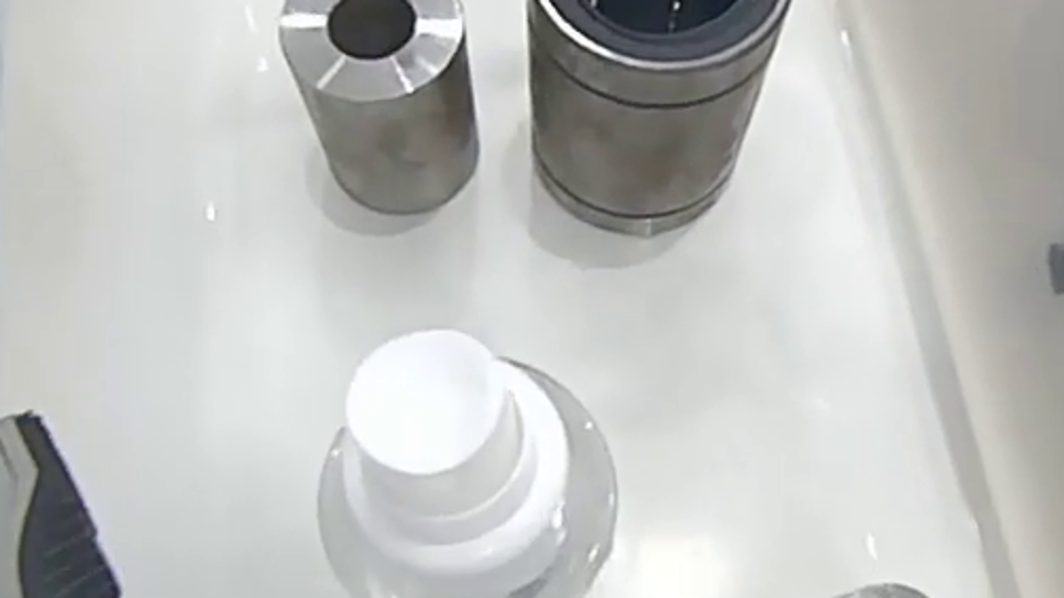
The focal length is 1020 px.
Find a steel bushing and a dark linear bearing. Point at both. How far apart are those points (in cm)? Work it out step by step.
Steel bushing: pixel (376, 83), depth ≈ 20.3 cm
Dark linear bearing: pixel (666, 49), depth ≈ 18.4 cm
Difference in the image plane ≈ 5.7 cm
Depth difference = 20.3 − 18.4 = 1.9 cm
Total distance = √(difference in the image plane² + depth difference²) = √(5.7² + 1.9²) = 6.0 cm
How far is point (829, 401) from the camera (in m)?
0.239
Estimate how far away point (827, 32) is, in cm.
27.1
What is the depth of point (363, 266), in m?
0.245
